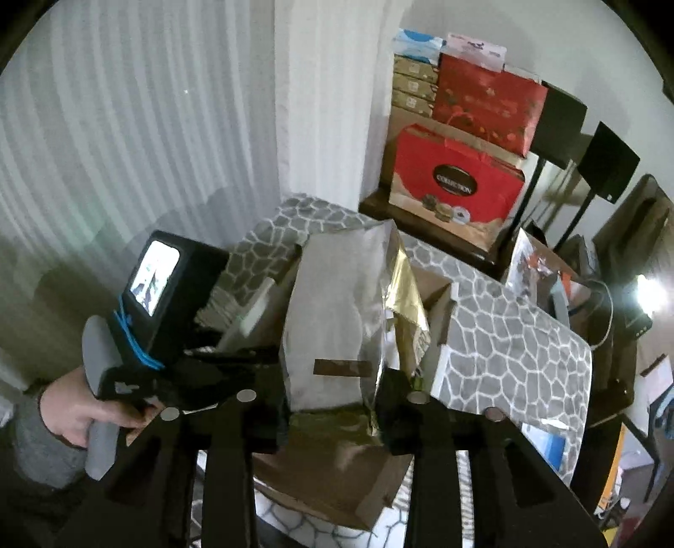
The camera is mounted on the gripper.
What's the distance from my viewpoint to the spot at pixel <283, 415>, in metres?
0.078m
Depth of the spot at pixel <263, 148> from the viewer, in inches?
15.9in
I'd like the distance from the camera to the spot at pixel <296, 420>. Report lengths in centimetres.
8.6cm
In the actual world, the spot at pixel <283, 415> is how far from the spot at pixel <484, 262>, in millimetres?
700mm
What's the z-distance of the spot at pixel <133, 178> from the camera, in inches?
13.0in
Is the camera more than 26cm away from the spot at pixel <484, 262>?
yes
